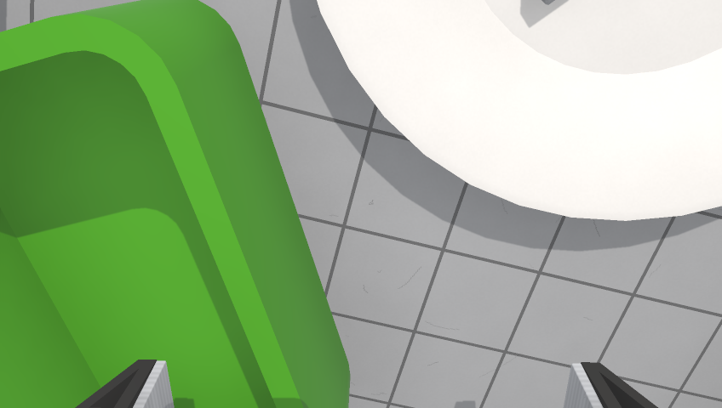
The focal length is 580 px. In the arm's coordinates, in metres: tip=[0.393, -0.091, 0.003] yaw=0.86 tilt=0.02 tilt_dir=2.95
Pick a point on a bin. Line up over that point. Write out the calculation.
Bin: pixel (135, 228)
Where the gripper would land: (369, 263)
Gap right in the picture ≈ -0.077 m
Gap up in the picture ≈ 0.014 m
Picture right, in the arm's axes = (cos(yaw), sin(yaw)) = (cos(0.86), sin(0.86)) = (0.652, 0.758)
Picture up, in the arm's axes = (-sin(yaw), cos(yaw)) = (-0.758, 0.652)
Move = gap right · picture right + gap up · picture up = -0.077 · (0.652, 0.758) + 0.014 · (-0.758, 0.652) = (-0.061, -0.049) m
Goal = tip + move = (0.393, -0.091) + (-0.061, -0.049) = (0.332, -0.140) m
Length of the move = √((-0.061)² + (-0.049)²) = 0.078 m
Already lined up (within 0.02 m)? 0.078 ≥ 0.02, so no
